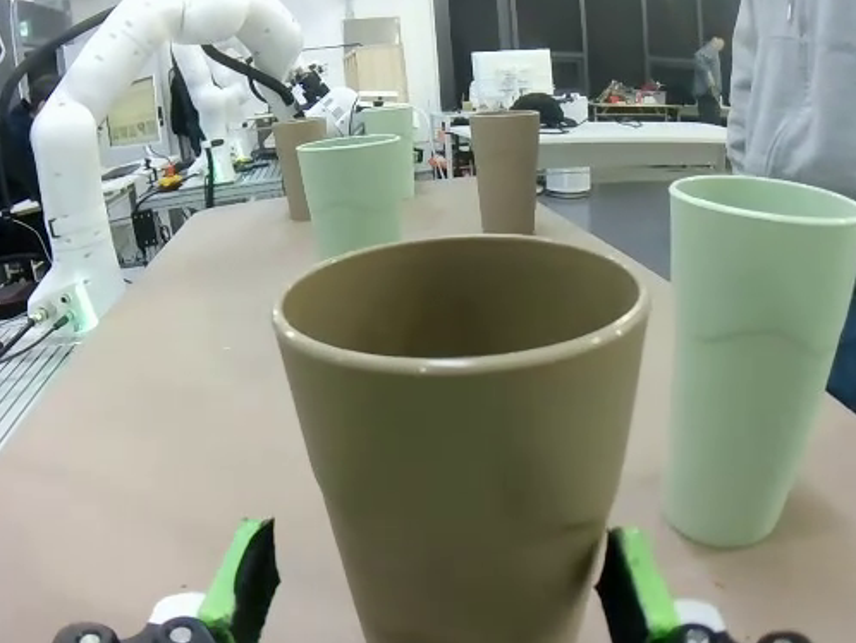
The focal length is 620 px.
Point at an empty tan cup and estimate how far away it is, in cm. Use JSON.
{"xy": [459, 447], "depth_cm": 11.3}
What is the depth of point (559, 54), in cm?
567.6
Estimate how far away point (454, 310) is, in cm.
18.8
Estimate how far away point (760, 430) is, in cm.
22.4
